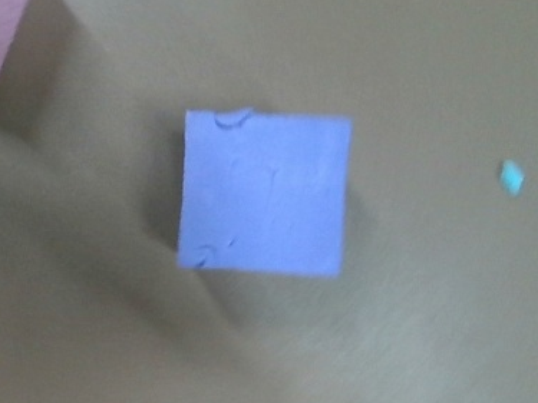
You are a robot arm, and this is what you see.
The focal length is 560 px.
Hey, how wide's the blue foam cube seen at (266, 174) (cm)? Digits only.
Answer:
6.0
